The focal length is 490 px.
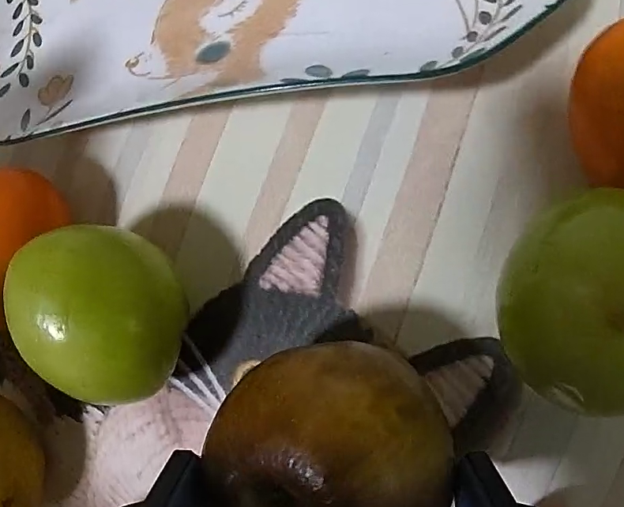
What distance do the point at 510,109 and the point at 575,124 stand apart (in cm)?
3.1

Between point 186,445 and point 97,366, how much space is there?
5.3 centimetres

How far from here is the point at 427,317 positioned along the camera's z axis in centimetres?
14.4

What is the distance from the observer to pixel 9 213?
146 millimetres

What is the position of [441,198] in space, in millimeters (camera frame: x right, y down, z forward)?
(40, -18, 149)

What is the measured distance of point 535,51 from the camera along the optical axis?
0.148 m

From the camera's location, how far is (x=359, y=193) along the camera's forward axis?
0.156 m

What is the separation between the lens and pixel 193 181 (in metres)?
0.174

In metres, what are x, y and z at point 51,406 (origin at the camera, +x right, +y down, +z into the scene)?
(-0.111, 0.060, 0.178)

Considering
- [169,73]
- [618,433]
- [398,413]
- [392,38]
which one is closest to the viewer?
[398,413]

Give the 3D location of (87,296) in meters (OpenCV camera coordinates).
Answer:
(-0.060, 0.010, 0.121)

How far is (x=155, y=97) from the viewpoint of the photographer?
0.158 meters

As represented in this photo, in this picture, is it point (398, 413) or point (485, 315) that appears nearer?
point (398, 413)

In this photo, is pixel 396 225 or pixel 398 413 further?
pixel 396 225

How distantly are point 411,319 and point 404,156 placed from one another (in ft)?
0.171

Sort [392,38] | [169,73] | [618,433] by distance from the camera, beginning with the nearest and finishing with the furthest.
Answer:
[618,433] → [392,38] → [169,73]

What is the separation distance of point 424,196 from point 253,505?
0.340 feet

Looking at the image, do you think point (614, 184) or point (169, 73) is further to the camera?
point (169, 73)

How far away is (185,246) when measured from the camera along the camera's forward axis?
0.170 meters

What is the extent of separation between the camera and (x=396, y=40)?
150mm

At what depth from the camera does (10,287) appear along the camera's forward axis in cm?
12.5

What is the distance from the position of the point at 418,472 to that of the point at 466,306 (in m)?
0.063

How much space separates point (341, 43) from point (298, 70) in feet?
0.072
